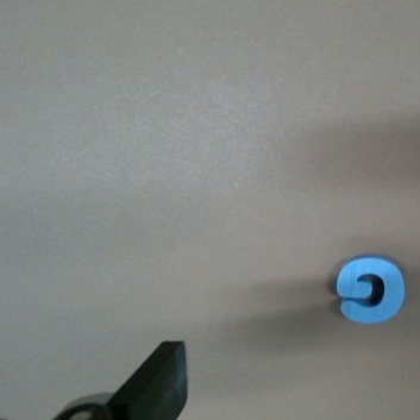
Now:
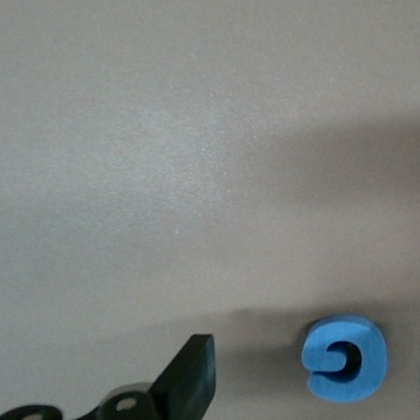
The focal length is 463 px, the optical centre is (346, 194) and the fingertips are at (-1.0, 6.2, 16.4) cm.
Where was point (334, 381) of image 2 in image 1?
[362, 305]
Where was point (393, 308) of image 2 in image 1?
[409, 249]
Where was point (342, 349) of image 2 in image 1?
[369, 280]
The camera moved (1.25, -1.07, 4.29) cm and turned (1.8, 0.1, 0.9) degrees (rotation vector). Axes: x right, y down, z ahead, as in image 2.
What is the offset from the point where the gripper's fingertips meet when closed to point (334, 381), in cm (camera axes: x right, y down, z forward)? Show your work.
In image 1: (362, 305)
Lens distortion: small
Without the rotation = (362, 305) rotated by (-1.8, -0.1, -0.9) degrees = (363, 320)
Shift in y = 320 - 381 = -61 px
Pixels from centre = 320 - 194 = 126 px
Depth = (focal length * move down - pixels from centre * move ahead) / shift = (463 * (-1.07) - 126 * 4.29) / (-61) = (-495.41 - 540.54) / (-61) = -1035.95 / (-61) = 17.0 cm
Right of the camera = (x - centre x) * depth / focal length = (334 - 346) * 17.0 / 463 = -0.4 cm
Down from the camera = (y - centre y) * depth / focal length = (381 - 194) * 17.0 / 463 = 6.9 cm
Offset = (right, down, depth) - fingertips = (-0.4, 6.9, 17.0) - (-1.0, 6.2, 16.4) = (0.6, 0.7, 0.6) cm
Between the fingers? maybe
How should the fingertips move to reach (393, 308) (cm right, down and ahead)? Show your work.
In image 1: (409, 249)
Lens distortion: small
Without the rotation = (409, 249) rotated by (-1.8, -0.1, -0.9) degrees = (409, 263)
Shift in y = 263 - 308 = -45 px
Pixels from centre = 263 - 194 = 69 px
Depth = (focal length * move down - pixels from centre * move ahead) / shift = (463 * (-1.07) - 69 * 4.29) / (-45) = (-495.41 - 296.01) / (-45) = -791.42 / (-45) = 17.6 cm
Right of the camera = (x - centre x) * depth / focal length = (393 - 346) * 17.6 / 463 = 1.8 cm
Down from the camera = (y - centre y) * depth / focal length = (308 - 194) * 17.6 / 463 = 4.3 cm
Offset = (right, down, depth) - fingertips = (1.8, 4.3, 17.6) - (-1.0, 6.2, 16.4) = (2.8, -1.9, 1.2) cm
Between the fingers? maybe
